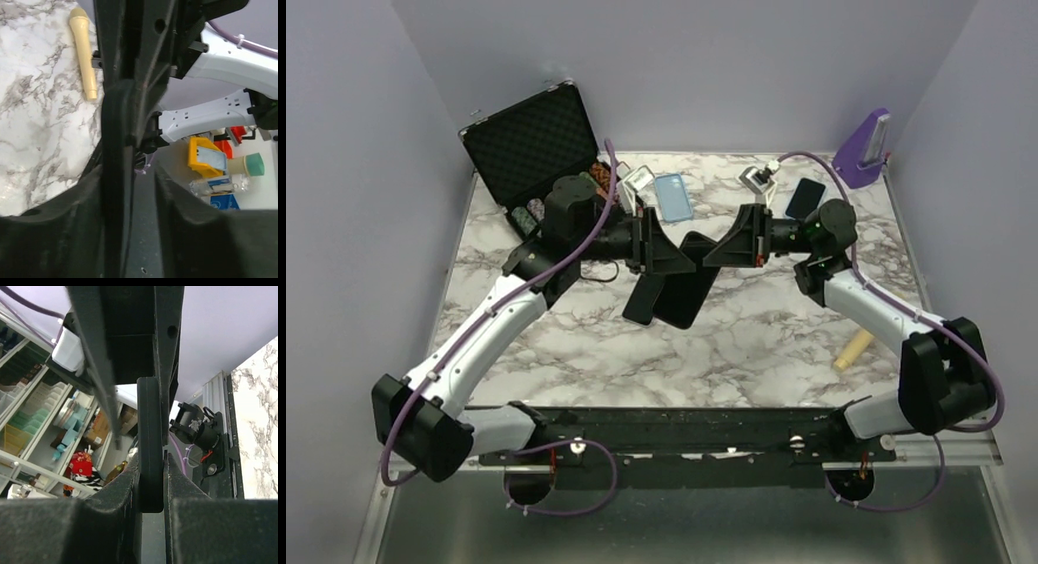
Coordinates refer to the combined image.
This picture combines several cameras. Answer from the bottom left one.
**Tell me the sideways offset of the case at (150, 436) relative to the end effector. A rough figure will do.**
Left 1 millimeter

